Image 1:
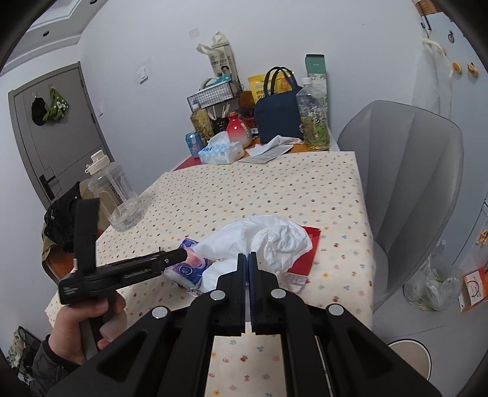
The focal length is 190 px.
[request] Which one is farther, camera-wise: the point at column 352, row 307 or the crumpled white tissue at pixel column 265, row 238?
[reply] My answer is the point at column 352, row 307.
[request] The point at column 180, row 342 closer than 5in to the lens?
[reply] yep
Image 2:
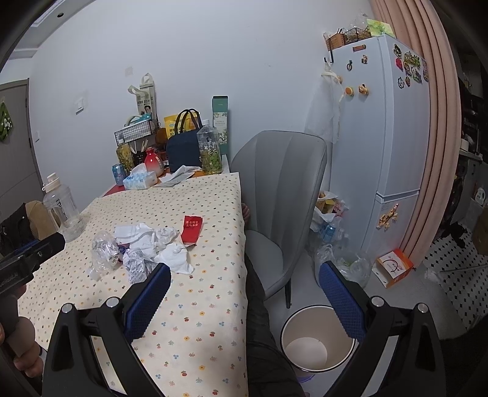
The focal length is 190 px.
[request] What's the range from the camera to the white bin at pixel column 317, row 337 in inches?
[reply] I'd estimate 22.8in.
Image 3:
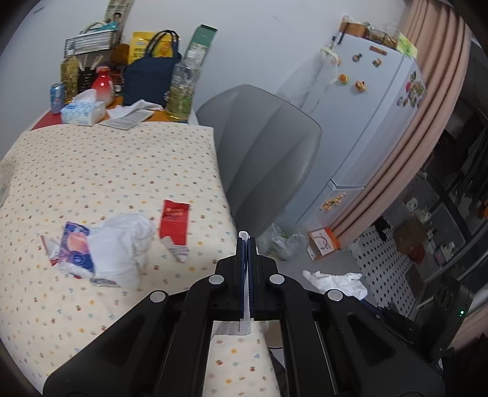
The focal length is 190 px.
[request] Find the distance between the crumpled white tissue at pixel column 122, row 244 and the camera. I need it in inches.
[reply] Estimated at 7.9in.
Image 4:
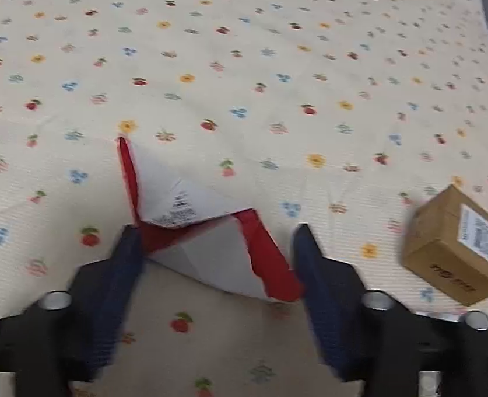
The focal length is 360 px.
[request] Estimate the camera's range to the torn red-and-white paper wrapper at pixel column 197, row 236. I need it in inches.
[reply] It's 4.9in away.
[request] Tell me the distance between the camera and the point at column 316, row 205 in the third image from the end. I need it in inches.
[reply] I'd say 47.9in.
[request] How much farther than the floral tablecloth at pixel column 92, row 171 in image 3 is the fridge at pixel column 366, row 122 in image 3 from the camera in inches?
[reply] Estimated 17.6in.
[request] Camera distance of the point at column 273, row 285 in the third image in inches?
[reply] Depth: 2.9in.
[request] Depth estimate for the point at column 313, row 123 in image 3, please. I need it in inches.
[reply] The depth is 21.4in.
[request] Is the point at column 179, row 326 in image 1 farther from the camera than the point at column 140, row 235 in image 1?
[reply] nope
